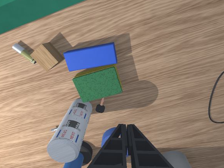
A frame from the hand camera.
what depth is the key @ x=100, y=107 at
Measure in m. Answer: The depth is 0.338 m.
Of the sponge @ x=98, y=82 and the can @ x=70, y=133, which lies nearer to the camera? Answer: It looks like the can is nearer.
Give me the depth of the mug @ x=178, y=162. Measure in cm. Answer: 36.1 cm from the camera.
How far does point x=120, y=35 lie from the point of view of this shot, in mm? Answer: It's roughly 270 mm from the lens.
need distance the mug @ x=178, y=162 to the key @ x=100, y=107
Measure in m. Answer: Around 0.257 m.
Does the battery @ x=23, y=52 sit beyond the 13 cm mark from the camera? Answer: yes
